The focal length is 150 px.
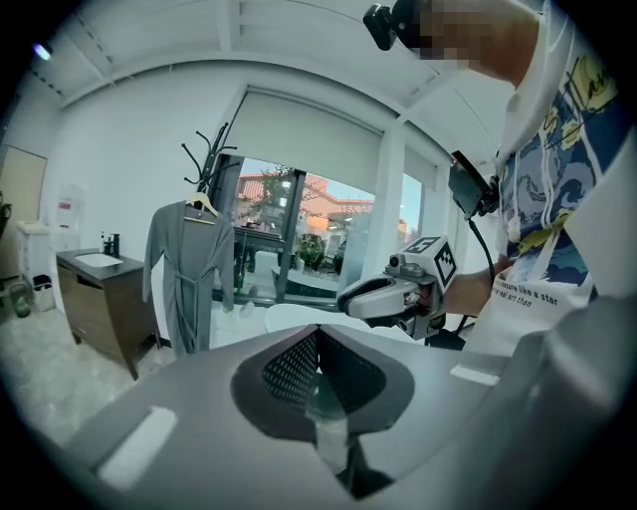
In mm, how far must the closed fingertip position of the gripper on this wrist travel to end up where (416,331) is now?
183

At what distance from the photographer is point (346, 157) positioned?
4.303 feet

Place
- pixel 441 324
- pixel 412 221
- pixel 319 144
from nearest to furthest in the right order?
pixel 441 324, pixel 319 144, pixel 412 221

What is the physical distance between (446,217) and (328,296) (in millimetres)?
1798

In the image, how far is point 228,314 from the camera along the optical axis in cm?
104.1

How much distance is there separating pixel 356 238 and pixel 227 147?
55.89 inches

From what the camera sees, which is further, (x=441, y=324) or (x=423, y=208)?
(x=423, y=208)

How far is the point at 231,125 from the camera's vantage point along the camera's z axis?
0.97 meters

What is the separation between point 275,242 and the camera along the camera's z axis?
1.28 metres

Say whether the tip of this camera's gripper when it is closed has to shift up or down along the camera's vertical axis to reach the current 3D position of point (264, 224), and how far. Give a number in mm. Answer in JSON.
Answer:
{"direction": "up", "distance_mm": 313}

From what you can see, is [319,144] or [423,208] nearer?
[319,144]

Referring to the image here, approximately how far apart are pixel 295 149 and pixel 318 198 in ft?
1.62

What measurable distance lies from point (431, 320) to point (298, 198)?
1.28m

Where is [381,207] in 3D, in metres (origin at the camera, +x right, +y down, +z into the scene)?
(0.603, -0.443, 1.355)

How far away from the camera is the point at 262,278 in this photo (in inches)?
54.03

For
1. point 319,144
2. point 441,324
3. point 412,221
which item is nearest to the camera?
point 441,324

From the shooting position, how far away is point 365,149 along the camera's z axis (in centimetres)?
136.5

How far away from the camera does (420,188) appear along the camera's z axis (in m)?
1.77

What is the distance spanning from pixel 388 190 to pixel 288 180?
0.95 m

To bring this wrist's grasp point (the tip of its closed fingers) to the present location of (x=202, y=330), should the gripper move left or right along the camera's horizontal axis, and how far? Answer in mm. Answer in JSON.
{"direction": "left", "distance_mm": 700}

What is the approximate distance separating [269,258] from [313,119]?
1.42 meters

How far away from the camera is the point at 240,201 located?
3.983ft

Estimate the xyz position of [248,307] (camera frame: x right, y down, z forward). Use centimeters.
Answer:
(-58.2, 44.3, 113.3)

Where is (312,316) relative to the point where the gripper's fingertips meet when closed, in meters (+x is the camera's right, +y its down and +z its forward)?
(-0.055, 0.370, 0.858)

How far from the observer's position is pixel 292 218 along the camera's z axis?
4.198ft

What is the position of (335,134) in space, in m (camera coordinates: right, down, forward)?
(0.166, -1.169, 1.252)

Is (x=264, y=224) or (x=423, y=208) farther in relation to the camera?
(x=423, y=208)
